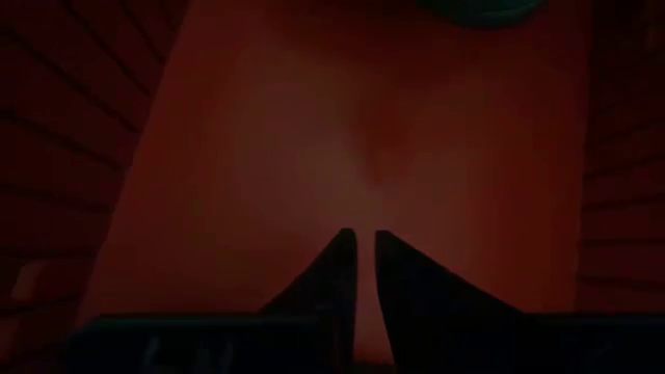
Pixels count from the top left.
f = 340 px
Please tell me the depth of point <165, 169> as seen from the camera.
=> Maybe 26.4cm.
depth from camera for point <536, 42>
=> That's 33.0cm.
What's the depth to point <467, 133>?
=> That's 30.4cm.
